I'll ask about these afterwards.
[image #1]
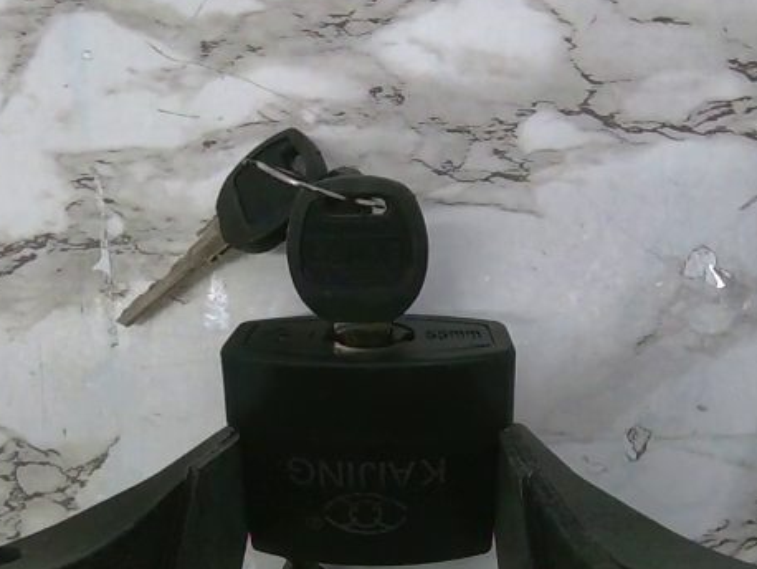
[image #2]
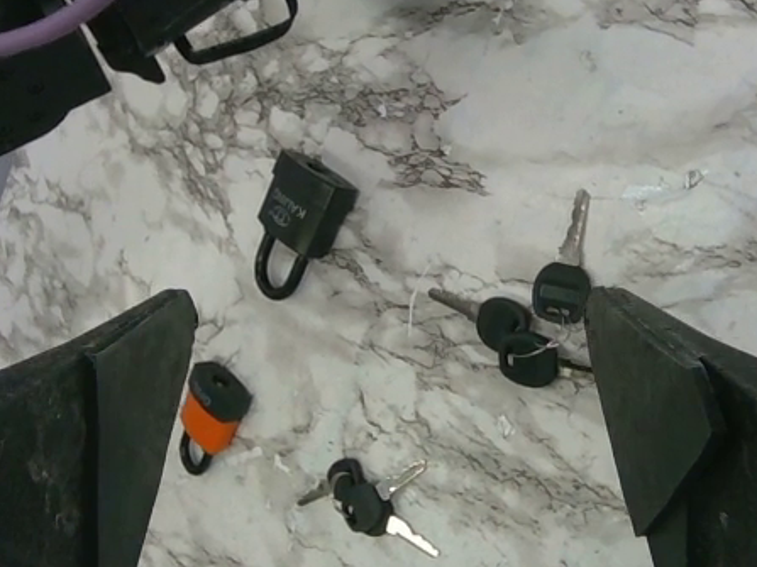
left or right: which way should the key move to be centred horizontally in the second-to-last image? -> right
